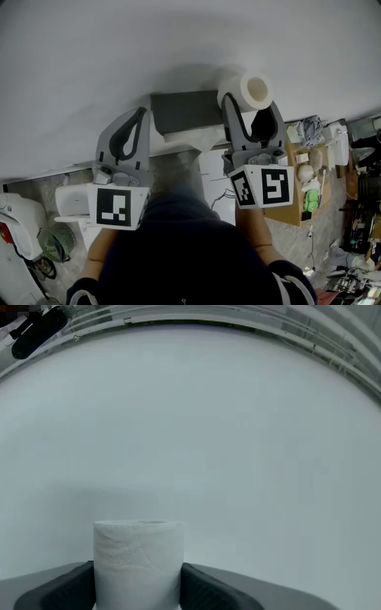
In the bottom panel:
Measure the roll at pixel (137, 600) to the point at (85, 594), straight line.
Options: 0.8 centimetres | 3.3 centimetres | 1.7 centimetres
3.3 centimetres

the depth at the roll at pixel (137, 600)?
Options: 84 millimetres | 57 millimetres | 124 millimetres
57 millimetres

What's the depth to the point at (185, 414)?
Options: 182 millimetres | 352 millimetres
352 millimetres

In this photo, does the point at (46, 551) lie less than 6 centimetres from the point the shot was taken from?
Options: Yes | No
No

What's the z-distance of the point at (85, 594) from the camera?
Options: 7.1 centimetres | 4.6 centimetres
4.6 centimetres

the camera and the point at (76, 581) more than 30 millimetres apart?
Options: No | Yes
Yes

